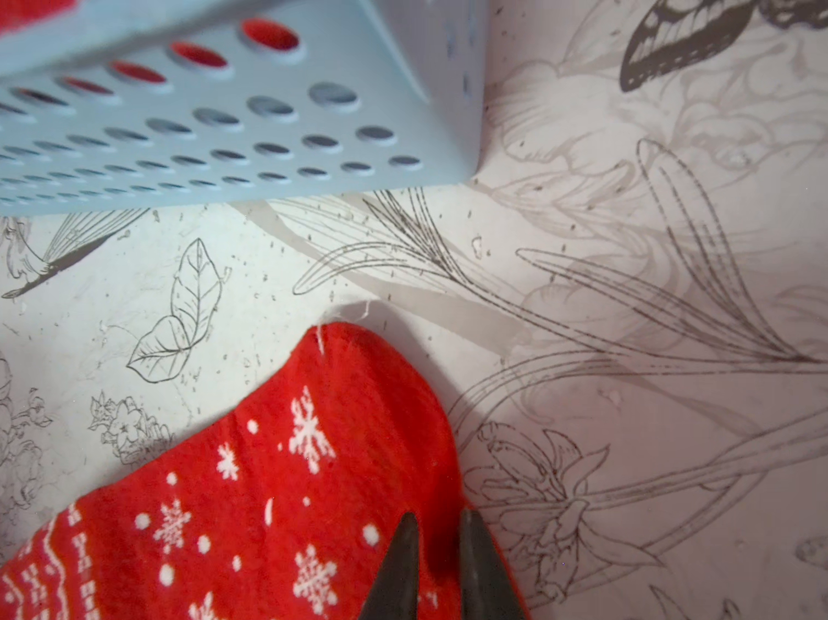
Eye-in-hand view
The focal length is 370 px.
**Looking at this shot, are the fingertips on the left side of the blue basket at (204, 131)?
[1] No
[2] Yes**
[1]

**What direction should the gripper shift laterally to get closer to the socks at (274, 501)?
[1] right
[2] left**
[2]

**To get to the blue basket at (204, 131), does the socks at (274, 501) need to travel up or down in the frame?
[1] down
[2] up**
[2]

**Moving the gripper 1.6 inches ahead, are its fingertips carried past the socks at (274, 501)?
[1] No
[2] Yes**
[2]

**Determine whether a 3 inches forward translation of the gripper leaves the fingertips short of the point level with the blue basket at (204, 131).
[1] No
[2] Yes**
[1]

